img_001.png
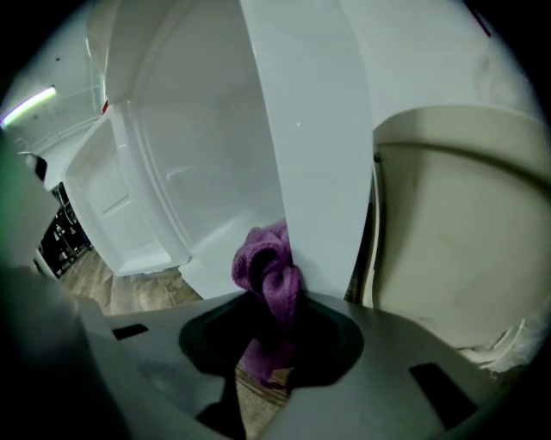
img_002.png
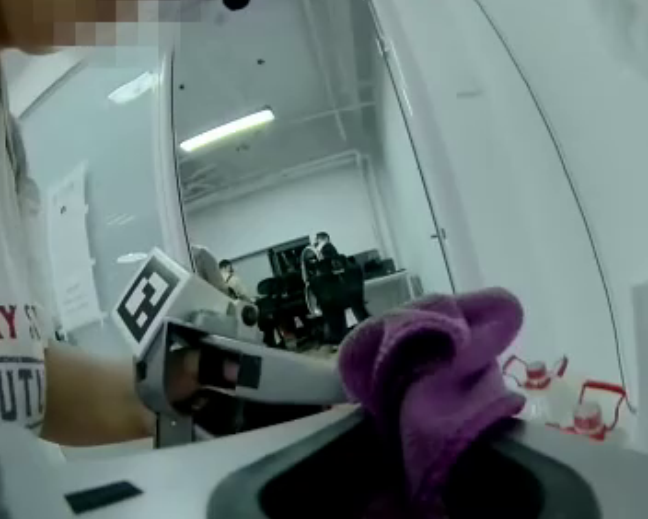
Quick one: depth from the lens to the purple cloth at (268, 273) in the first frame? 0.088 m.
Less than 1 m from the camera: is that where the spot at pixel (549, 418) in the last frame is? Yes.
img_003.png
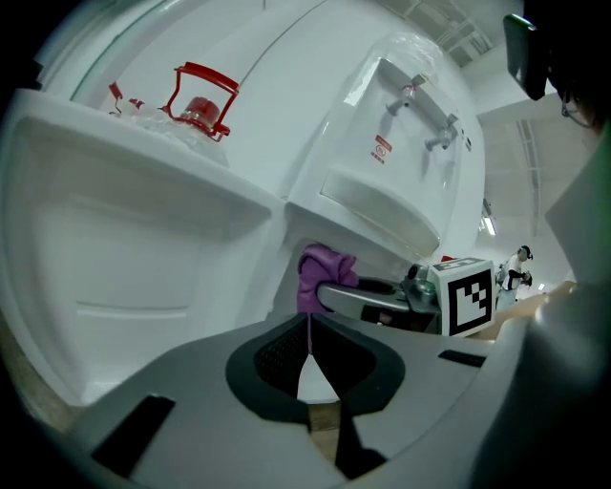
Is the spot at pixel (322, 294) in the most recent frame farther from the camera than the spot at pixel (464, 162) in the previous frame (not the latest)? No.
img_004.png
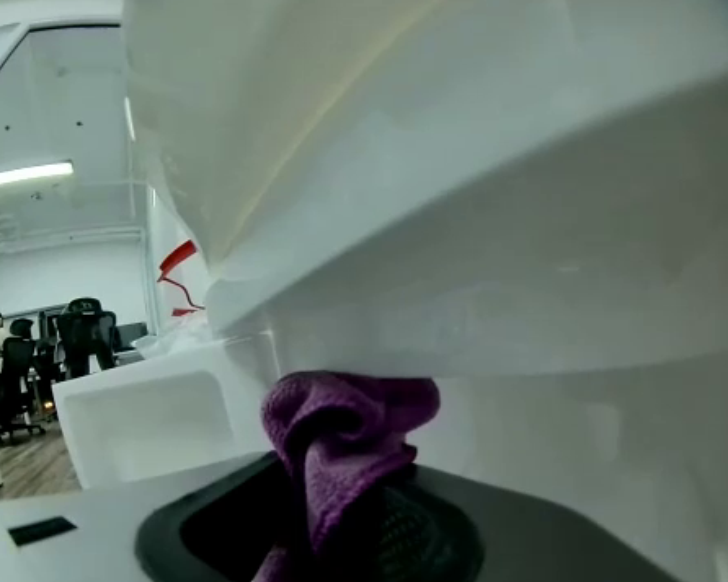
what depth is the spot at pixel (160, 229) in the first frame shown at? 0.216 m.
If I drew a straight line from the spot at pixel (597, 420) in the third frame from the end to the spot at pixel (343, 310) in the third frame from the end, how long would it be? 2.221 m.
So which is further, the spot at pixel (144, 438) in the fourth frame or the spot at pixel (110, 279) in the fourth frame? The spot at pixel (110, 279) in the fourth frame.
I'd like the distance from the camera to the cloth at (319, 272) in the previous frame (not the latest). 0.171 m.
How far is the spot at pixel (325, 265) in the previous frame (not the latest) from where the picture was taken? 0.167 m.
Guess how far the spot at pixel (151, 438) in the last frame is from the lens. 0.149 m.
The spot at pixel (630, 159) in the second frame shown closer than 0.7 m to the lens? Yes.
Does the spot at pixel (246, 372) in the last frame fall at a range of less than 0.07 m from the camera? No.
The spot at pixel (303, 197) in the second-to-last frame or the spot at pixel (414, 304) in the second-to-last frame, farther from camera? The spot at pixel (303, 197) in the second-to-last frame.
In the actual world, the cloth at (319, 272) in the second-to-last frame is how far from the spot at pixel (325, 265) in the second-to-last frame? 0.012 m.
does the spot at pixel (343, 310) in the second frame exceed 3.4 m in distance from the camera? No.
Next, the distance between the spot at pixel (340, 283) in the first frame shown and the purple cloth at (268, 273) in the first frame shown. 0.050 m.
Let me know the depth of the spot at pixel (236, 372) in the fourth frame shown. 0.119 m.
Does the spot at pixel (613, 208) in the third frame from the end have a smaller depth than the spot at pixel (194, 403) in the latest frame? No.
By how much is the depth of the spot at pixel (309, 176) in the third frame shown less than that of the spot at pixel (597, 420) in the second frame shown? 0.163 m.
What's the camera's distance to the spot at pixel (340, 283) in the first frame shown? 0.077 m.
